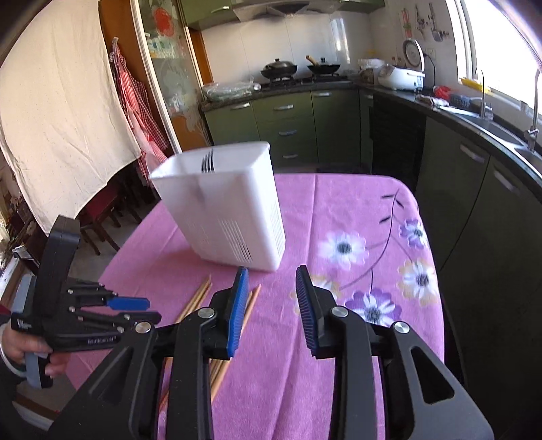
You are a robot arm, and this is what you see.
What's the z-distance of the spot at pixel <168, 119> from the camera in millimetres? ~994 mm
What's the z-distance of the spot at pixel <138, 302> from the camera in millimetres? ~212 mm
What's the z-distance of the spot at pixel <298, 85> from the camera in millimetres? ~1395 mm
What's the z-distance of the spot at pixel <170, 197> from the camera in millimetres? ~226 mm
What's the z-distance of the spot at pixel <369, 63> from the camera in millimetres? ~1063 mm
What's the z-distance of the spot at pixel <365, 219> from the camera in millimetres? ~315 mm
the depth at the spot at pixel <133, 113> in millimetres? ~889 mm
